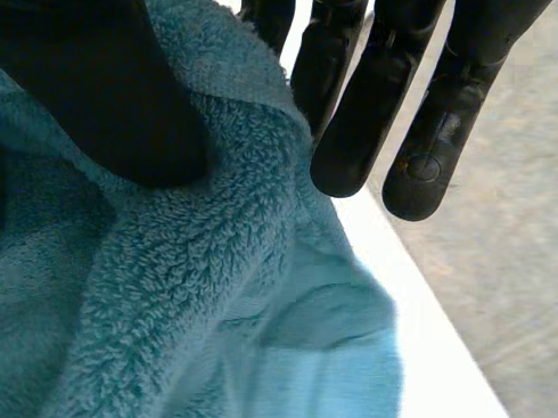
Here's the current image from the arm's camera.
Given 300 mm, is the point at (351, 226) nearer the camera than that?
no
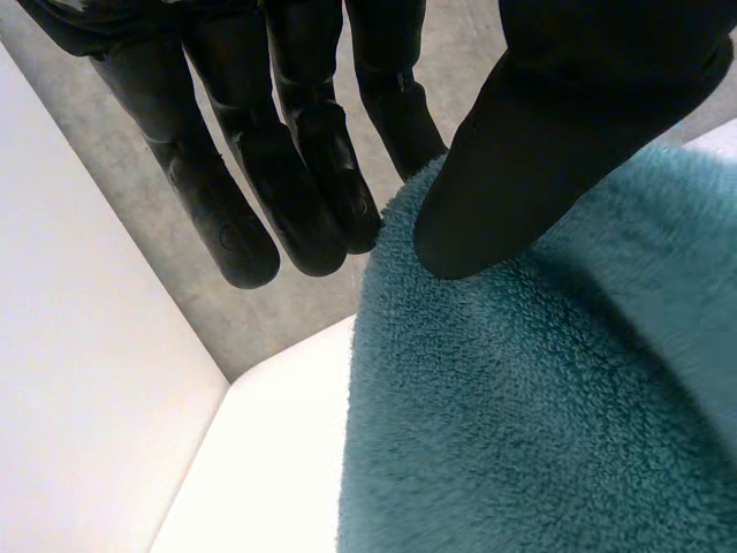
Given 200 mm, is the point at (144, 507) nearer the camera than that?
no
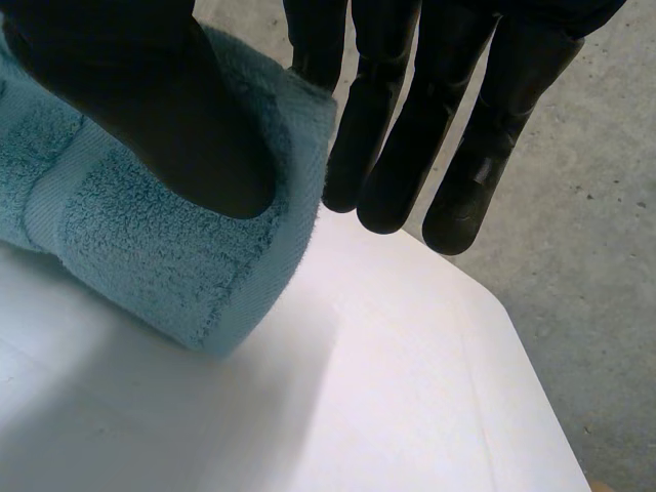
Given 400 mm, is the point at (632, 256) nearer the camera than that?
no
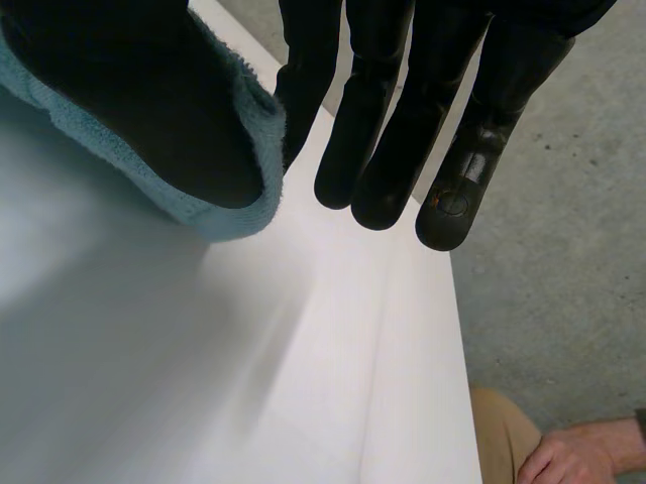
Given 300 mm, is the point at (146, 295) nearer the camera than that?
yes
